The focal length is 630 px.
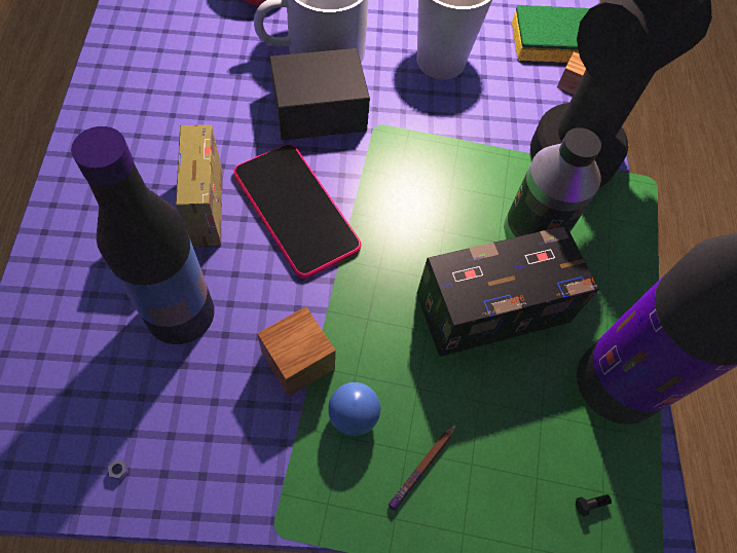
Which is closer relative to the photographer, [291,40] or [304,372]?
[304,372]

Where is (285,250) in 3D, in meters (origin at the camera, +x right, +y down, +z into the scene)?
(-0.078, -0.025, 0.595)

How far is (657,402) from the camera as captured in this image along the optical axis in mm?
487

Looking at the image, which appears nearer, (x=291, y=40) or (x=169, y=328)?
(x=169, y=328)

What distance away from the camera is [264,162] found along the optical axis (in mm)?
640

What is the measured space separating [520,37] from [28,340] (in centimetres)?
59.9

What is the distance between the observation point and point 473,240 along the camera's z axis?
0.62m

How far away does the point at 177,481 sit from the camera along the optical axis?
501 mm

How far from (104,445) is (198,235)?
7.76 inches

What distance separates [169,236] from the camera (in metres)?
0.43

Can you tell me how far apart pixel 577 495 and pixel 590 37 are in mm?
378

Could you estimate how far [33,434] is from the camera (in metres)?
0.51

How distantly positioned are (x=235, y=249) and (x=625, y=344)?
0.35 metres

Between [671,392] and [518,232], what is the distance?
0.20 m

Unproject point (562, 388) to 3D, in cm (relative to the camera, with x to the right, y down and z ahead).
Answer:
(17.1, 9.8, 55.7)

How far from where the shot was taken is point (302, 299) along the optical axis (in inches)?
22.89

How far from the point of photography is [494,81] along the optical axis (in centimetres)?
72.3

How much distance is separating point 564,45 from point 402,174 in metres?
0.25

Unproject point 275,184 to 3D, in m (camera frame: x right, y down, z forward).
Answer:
(-0.092, -0.091, 0.629)

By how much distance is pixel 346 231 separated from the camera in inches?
23.95
